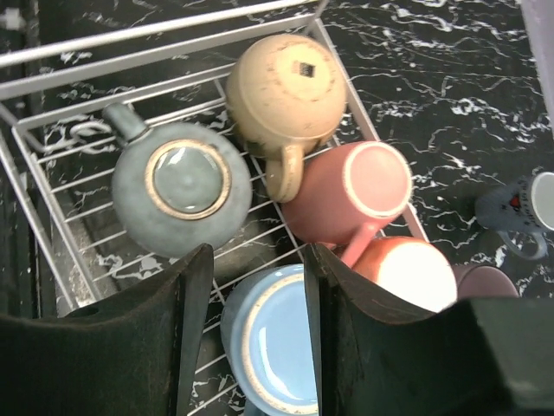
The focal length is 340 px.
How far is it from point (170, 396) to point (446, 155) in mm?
468

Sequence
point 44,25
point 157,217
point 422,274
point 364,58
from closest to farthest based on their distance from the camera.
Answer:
point 157,217
point 422,274
point 44,25
point 364,58

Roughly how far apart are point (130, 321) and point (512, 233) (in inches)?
21.56

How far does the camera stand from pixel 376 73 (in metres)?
0.45

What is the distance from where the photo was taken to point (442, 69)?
485 millimetres

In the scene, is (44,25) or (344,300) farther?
(44,25)

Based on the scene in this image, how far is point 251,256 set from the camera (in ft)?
1.17

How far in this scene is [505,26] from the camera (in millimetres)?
545

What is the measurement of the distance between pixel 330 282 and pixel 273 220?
27.2 centimetres

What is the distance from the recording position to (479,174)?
1.560 ft

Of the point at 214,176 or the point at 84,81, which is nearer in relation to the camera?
the point at 214,176

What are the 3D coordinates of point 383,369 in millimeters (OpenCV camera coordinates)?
(19, 29, 61)

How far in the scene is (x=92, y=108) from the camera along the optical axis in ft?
1.05

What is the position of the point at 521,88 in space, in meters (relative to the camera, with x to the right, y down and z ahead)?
(0.386, -0.194, 0.533)

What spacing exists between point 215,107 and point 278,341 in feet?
0.84

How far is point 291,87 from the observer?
0.816ft

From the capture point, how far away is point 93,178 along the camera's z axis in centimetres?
32.0

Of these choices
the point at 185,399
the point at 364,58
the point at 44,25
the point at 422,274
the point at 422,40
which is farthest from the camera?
the point at 422,40

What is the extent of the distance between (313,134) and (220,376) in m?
0.24

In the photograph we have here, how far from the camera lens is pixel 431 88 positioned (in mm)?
472

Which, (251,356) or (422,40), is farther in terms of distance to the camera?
(422,40)

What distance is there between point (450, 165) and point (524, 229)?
0.12 m

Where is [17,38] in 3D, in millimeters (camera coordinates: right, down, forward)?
(-248, -164, 322)
